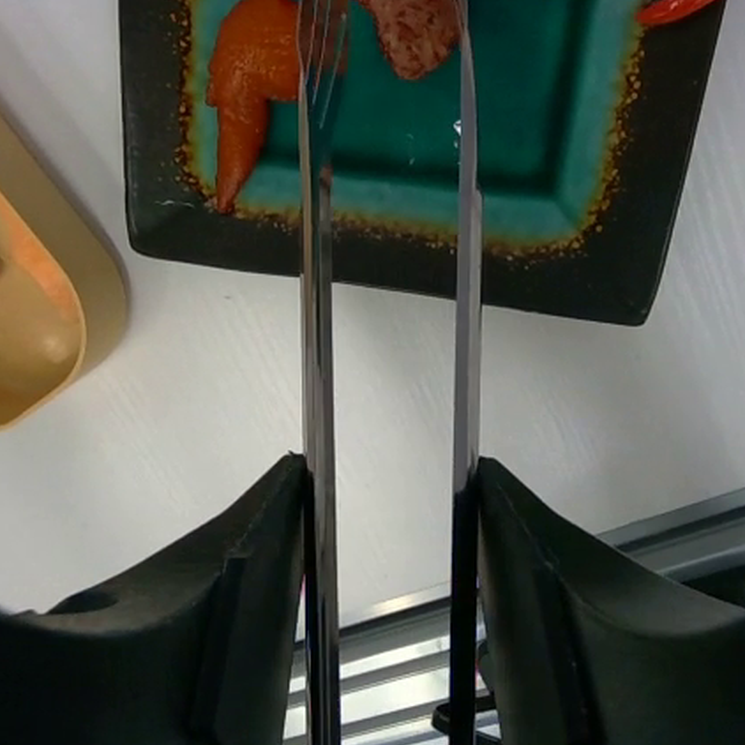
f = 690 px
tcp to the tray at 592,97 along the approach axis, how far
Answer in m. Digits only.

0.154

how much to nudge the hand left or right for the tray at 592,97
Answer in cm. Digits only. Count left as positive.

-7.2

